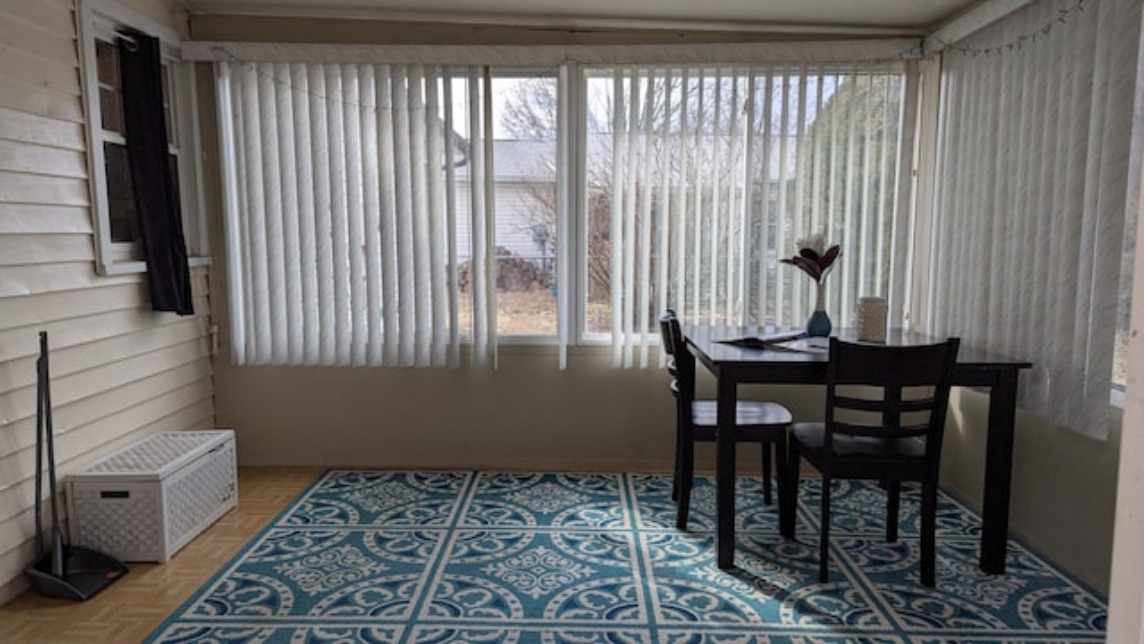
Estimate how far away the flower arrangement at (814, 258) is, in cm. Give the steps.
Endpoints: (796, 243), (833, 267)
Real size ≈ 19.5 cm
Size in pixels = √((833 - 796)² + (267 - 243)²) = 44 px
Focal length ≈ 720 px
Depth = focal length · real size / size in pixels = 720 · 19.5 / 44 = 319.1 cm
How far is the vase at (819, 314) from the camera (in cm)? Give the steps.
Endpoints: (819, 283), (818, 337)
Real size ≈ 24.4 cm
Size in pixels = √((819 - 818)² + (337 - 283)²) = 54 px
Depth = focal length · real size / size in pixels = 720 · 24.4 / 54 = 325.3 cm
